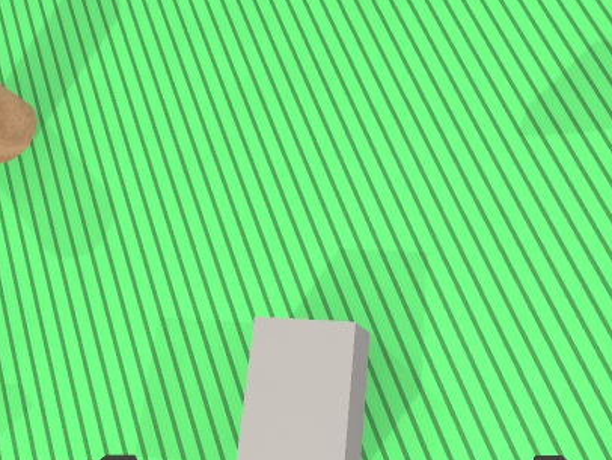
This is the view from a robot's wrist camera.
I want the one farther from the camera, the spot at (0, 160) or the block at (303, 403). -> spot at (0, 160)
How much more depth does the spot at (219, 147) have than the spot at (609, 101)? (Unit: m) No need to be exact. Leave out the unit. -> 0.05
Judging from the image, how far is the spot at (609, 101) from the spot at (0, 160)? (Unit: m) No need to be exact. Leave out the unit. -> 0.32
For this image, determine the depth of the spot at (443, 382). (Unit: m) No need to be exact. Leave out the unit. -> 0.24
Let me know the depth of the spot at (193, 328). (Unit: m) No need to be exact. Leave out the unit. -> 0.28
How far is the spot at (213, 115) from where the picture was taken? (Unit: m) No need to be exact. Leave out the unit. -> 0.31
